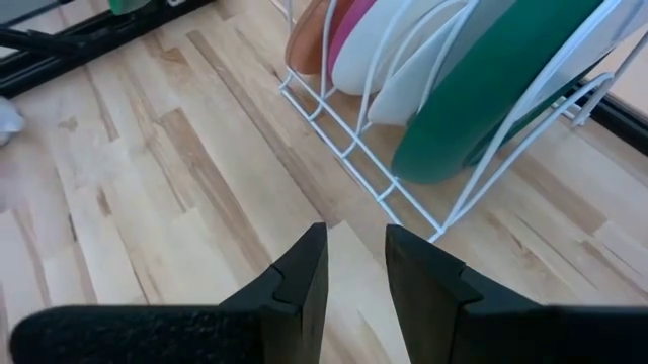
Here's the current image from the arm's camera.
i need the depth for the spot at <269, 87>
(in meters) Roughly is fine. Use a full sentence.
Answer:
Seen from the camera, the spot at <269, 87> lies at a depth of 0.47 meters.
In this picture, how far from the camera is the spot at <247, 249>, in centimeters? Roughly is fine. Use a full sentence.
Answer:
The camera is separated from the spot at <247, 249> by 36 centimeters.
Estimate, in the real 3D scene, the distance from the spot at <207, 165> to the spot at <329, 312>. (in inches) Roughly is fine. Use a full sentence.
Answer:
The 3D distance between the spot at <207, 165> and the spot at <329, 312> comes to 9 inches.
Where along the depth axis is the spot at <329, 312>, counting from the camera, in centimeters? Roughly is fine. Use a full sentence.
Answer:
From the lens, the spot at <329, 312> is about 32 centimeters away.
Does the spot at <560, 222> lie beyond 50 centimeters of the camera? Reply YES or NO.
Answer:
NO
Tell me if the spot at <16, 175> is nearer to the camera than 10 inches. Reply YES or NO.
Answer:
NO
